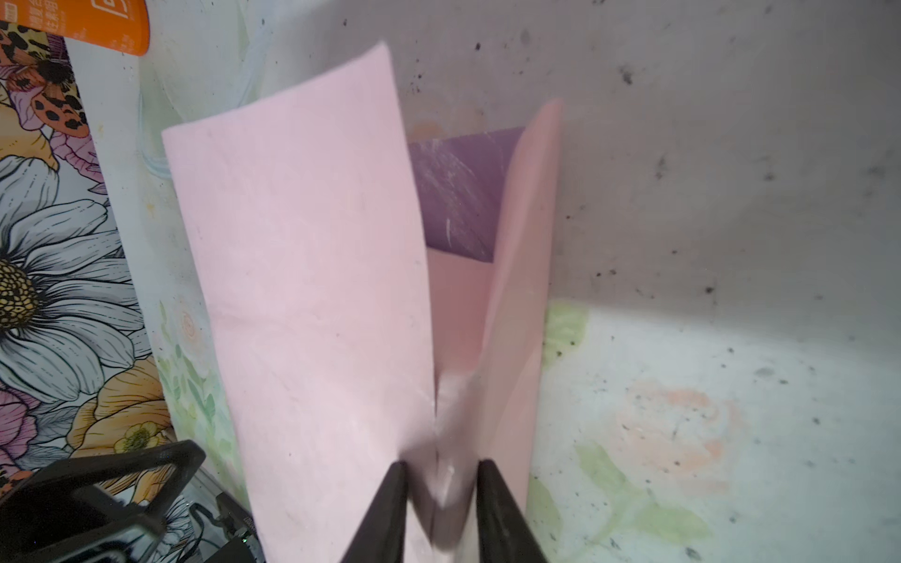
Question for the scene: gripper goes 30 millimeters ahead in its facing direction — is the paper at pixel (333,301) still beyond it? (Y/N)
N
what's the forward distance to the orange bottle from the fingertips along the approach axis
~258 millimeters
Quick one: in the hand's frame, is the orange bottle up or down from the tool line, and how far?
157 millimeters up
For the next grasp on the orange bottle, shift left or shift right?
left
Give the lateral move that would center the gripper on the paper at pixel (333,301).
29 millimeters left
